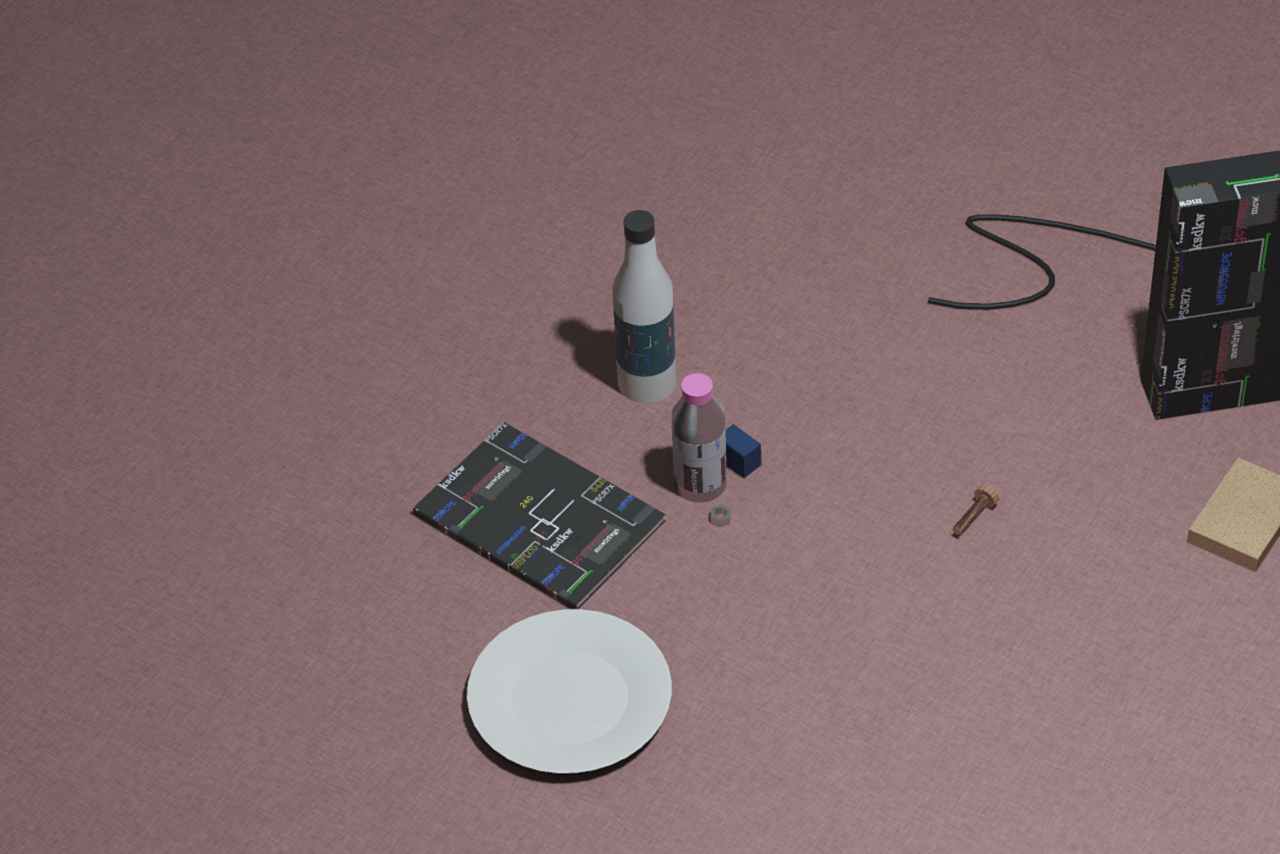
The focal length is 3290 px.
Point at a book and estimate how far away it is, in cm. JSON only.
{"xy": [539, 515], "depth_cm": 323.9}
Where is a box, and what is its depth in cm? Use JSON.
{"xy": [1240, 516], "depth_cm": 319.4}
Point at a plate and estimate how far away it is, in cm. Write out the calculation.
Pixel: (569, 691)
Opposite edges: (468, 691), (670, 691)
Size in pixels = 670 - 468 = 202 px
Actual size ≈ 19.0 cm
Depth = focal length · actual size / size in pixels = 3290 · 19.0 / 202 = 309.5 cm
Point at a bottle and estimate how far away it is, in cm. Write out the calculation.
Pixel: (643, 316)
Opposite edges: (613, 307), (672, 305)
Size in pixels = √((672 - 613)² + (307 - 305)²) = 59 px
Actual size ≈ 5.8 cm
Depth = focal length · actual size / size in pixels = 3290 · 5.8 / 59 = 323.4 cm
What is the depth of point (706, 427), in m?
3.181
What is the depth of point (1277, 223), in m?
3.125
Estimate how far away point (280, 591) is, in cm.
320.1
